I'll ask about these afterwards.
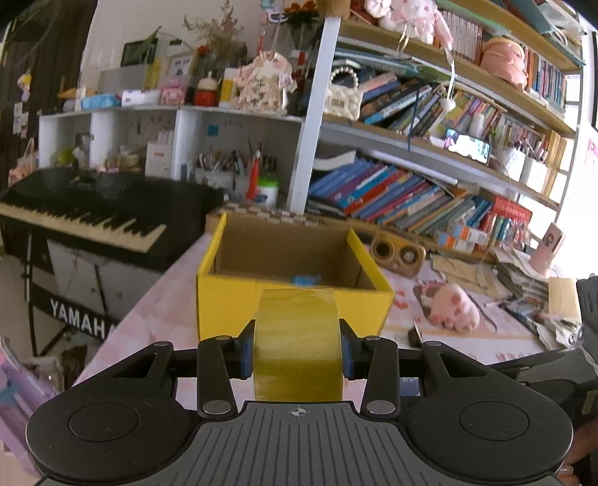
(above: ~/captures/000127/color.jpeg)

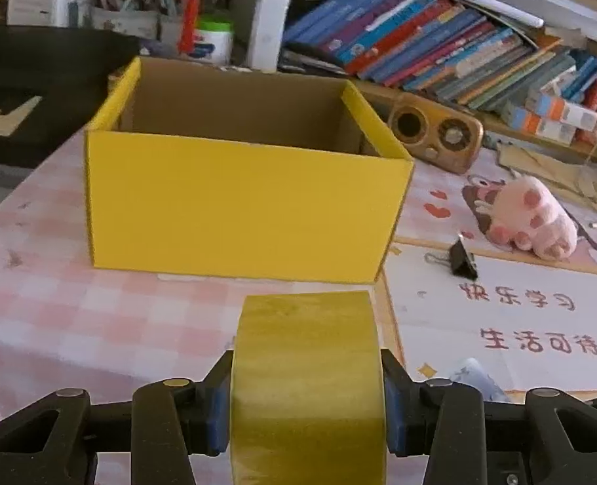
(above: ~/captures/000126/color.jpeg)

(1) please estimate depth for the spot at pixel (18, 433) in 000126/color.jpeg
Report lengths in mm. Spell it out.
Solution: Seventy-five millimetres.
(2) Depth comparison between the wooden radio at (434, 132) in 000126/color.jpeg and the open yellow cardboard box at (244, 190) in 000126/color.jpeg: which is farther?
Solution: The wooden radio.
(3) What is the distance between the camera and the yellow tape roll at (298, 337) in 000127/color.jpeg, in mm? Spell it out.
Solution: One hundred fifteen millimetres.
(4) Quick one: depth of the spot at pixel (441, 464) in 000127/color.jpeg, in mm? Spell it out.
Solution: Thirty-eight millimetres.
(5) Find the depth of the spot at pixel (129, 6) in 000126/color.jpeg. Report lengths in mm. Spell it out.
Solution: Eight hundred thirty-one millimetres.
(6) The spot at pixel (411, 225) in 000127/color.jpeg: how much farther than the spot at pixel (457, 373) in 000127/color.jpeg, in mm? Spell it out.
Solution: Seven hundred sixty-seven millimetres.
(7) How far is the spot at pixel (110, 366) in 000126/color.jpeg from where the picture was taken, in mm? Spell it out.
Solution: Two hundred ninety-three millimetres.
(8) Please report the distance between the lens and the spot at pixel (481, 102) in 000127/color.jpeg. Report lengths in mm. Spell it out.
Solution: Six hundred thirty-nine millimetres.
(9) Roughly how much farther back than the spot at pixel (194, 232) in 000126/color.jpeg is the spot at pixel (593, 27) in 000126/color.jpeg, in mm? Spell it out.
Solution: Four hundred eighty-four millimetres.
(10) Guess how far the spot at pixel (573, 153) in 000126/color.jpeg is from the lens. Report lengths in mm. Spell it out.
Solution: Eight hundred twenty-three millimetres.
